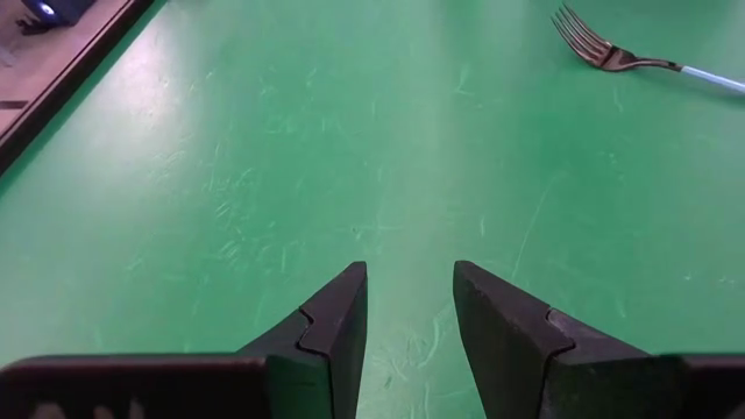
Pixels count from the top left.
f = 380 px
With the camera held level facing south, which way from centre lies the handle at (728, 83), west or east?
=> West.
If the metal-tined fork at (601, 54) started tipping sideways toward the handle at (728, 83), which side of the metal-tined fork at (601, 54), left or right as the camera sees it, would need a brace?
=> Right.
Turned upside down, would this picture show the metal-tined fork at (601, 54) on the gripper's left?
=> Yes.
